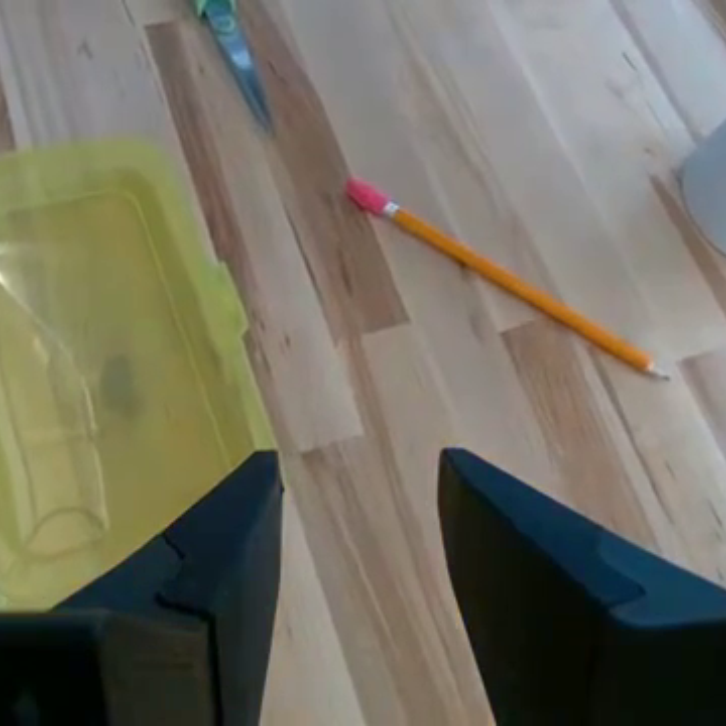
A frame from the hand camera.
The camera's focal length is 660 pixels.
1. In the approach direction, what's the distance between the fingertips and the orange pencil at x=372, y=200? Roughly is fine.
11 inches
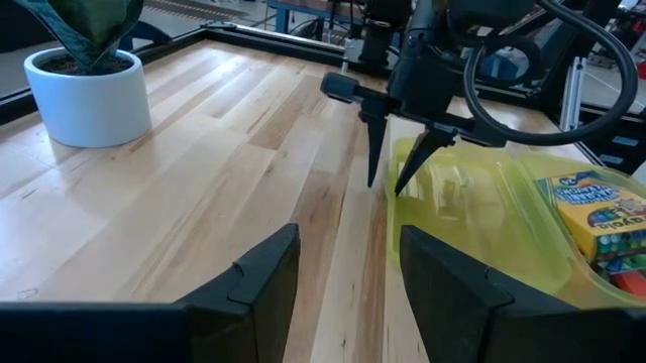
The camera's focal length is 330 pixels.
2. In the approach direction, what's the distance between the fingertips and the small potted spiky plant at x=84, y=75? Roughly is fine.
9 inches
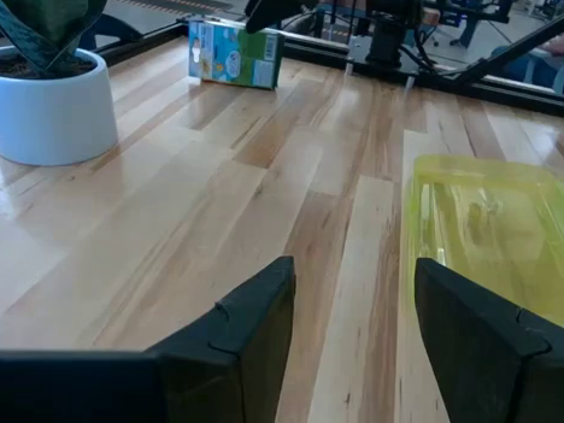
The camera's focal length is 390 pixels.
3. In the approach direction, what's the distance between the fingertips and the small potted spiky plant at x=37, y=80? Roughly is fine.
8 inches
